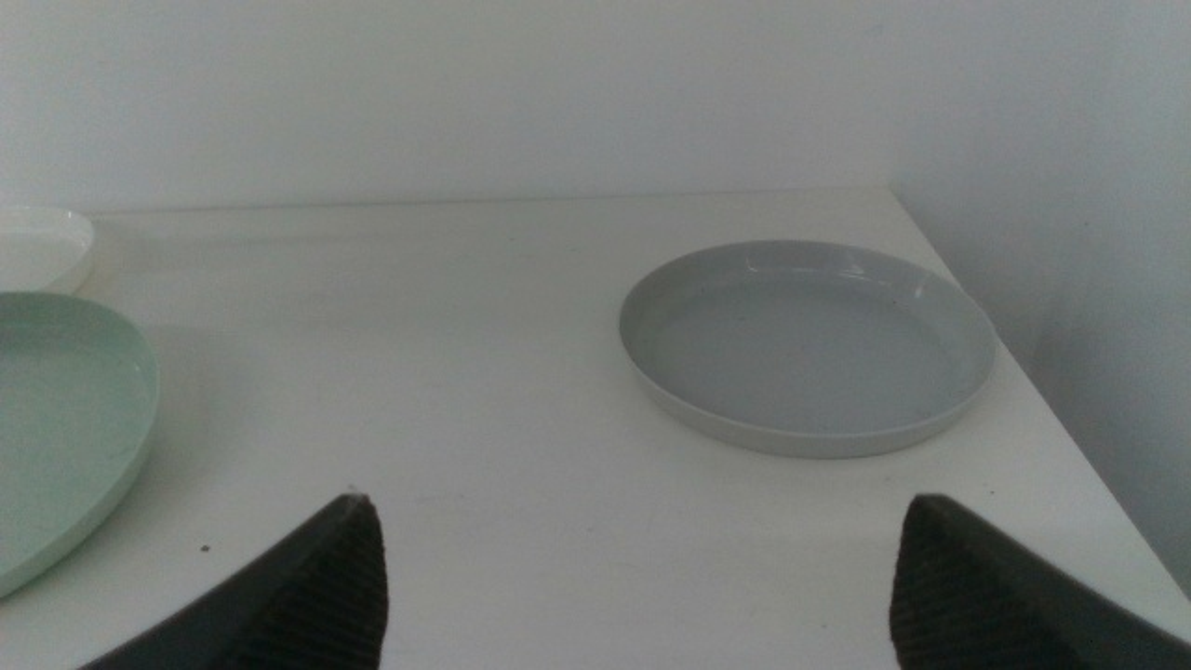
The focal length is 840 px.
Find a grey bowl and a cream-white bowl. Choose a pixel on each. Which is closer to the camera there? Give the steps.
Grey bowl: at (804, 345), depth: about 44.0 cm
Cream-white bowl: at (38, 244), depth: about 55.5 cm
Depths: 44.0 < 55.5
Answer: grey bowl
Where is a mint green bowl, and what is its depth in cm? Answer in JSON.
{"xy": [56, 438], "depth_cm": 38.8}
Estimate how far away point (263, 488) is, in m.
0.36
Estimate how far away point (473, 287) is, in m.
0.51
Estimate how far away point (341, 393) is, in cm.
42.1
